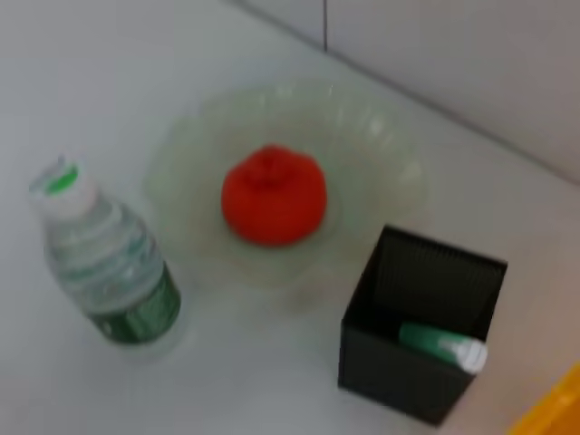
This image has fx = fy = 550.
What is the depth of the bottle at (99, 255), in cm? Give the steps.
Real span: about 5.9 cm
Opposite edges: (61, 289), (141, 221)
Apparent span = sqrt((141 - 61)^2 + (289 - 221)^2) = 105 px
Distance from the camera = focal length * real span / apparent span = 550 * 5.9 / 105 = 30.9 cm
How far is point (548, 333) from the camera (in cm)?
39.4
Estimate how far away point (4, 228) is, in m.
0.472
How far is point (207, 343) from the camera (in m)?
0.398
